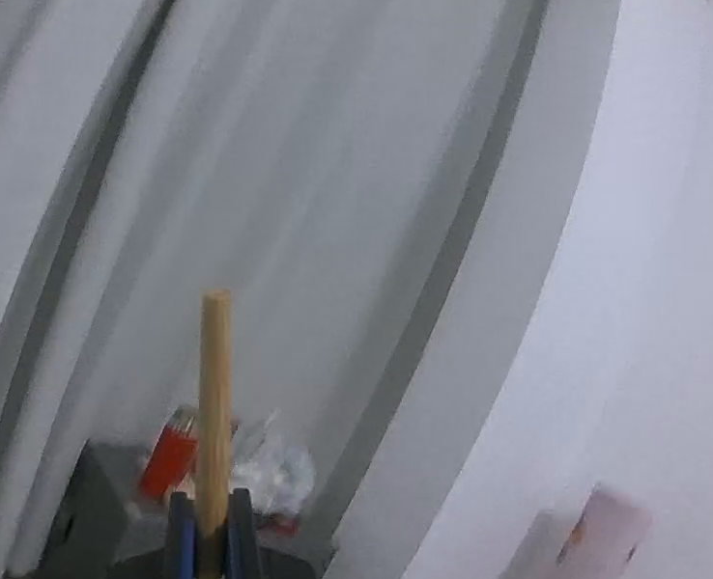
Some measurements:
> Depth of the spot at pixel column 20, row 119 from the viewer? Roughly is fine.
approximately 0.87 metres
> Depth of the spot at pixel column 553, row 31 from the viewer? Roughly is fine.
approximately 1.59 metres
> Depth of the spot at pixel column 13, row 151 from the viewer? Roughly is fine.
approximately 0.87 metres
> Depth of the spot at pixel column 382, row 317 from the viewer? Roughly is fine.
approximately 1.60 metres
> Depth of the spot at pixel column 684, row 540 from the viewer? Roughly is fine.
approximately 1.33 metres
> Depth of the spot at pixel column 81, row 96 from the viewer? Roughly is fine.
approximately 0.92 metres
